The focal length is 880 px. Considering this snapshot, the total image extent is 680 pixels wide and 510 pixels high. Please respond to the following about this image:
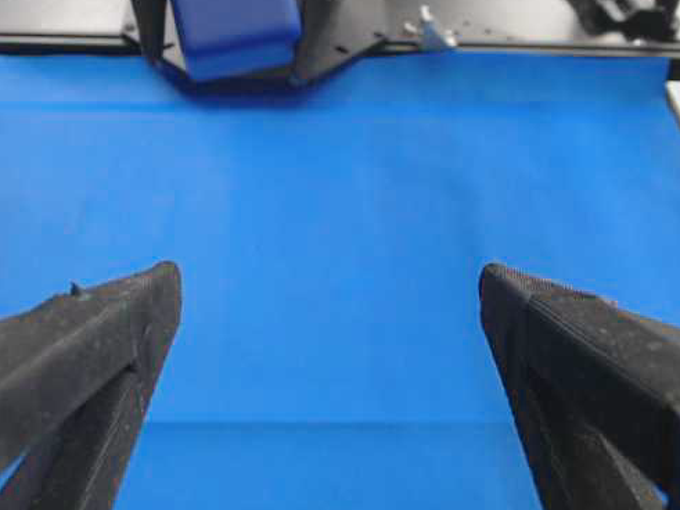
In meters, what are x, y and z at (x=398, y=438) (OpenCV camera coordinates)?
(0.029, 0.093, 0.448)

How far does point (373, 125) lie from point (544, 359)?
1.651 ft

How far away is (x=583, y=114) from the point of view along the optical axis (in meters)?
0.65

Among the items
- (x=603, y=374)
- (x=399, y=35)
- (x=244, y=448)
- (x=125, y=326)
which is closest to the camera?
(x=603, y=374)

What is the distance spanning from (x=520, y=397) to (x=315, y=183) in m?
0.44

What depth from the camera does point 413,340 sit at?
1.614 feet

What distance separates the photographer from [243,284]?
0.51 metres

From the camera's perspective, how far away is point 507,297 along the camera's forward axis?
0.15m

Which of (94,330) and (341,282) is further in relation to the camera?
(341,282)

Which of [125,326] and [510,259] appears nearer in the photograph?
[125,326]

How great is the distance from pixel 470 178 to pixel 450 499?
0.778 ft

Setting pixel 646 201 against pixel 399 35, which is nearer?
pixel 646 201

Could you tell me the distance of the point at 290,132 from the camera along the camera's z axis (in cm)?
61.0

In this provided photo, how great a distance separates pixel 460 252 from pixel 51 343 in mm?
442

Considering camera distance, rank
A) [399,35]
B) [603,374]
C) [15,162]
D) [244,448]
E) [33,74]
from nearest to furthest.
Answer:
1. [603,374]
2. [244,448]
3. [15,162]
4. [33,74]
5. [399,35]

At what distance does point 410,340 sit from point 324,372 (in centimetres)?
5.3

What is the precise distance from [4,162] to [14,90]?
0.252 feet

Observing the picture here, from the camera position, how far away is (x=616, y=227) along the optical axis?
1.852 ft

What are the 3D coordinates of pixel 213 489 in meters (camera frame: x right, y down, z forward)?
(-0.060, 0.112, 0.421)

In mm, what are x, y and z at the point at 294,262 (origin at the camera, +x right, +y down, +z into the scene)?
(-27, 5, 526)

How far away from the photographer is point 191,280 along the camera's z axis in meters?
0.51

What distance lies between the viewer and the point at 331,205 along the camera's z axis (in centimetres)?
56.2

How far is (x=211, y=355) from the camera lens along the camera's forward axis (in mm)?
476
